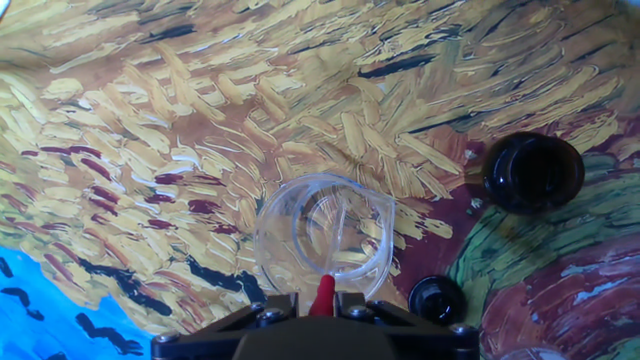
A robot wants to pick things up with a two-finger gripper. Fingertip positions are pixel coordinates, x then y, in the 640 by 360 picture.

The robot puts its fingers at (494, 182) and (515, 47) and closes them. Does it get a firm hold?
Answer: No

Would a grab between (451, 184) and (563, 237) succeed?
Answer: No

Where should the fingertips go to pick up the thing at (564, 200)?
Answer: [[520, 117], [526, 232]]

